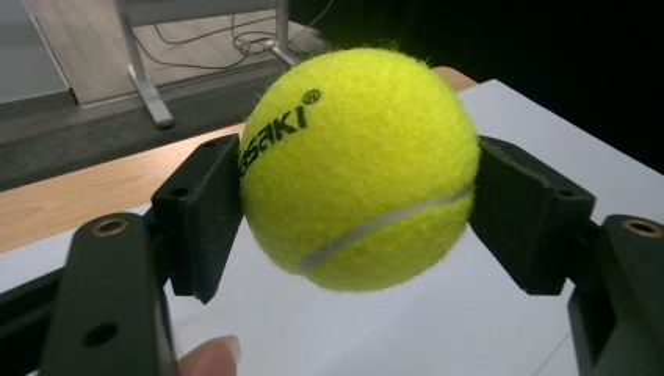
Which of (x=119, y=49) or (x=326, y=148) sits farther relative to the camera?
(x=119, y=49)

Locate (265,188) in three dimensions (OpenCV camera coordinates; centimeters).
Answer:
(-1.4, 0.0, 7.1)

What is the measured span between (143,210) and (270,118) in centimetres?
28.8

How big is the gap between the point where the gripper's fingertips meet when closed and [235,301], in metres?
0.19

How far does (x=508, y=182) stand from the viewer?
0.08 metres

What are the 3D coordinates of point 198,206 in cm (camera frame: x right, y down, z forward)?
(-2.8, 0.4, 7.2)

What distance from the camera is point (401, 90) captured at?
67 mm

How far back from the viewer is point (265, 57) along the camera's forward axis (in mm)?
2057

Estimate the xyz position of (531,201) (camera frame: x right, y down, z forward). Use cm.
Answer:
(4.5, 0.3, 7.7)

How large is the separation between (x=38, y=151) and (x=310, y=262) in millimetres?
1636

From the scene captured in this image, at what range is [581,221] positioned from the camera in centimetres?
7.3

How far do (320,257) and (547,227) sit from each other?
5.0 centimetres

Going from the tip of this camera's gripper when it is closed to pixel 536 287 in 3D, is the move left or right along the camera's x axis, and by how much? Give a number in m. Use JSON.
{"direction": "right", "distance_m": 0.043}

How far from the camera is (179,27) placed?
2184mm

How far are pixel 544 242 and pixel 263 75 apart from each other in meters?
1.98

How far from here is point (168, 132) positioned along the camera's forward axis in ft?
4.75

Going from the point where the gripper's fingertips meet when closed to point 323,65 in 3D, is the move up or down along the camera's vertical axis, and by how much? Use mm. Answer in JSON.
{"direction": "up", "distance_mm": 21}

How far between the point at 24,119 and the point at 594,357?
1.88 m

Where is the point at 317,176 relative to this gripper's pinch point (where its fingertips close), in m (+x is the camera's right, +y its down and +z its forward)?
(-0.008, 0.002, -0.043)

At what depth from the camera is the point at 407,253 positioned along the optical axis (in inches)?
2.78

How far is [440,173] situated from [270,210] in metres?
0.04

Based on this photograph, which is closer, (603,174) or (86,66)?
(603,174)

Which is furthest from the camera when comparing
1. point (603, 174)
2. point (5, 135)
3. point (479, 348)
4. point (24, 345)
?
point (5, 135)

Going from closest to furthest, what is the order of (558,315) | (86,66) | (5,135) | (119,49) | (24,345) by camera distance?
(24,345) < (558,315) < (5,135) < (86,66) < (119,49)

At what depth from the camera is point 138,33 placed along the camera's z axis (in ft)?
6.59

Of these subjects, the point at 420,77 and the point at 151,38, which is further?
the point at 151,38

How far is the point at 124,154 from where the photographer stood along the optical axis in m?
1.32
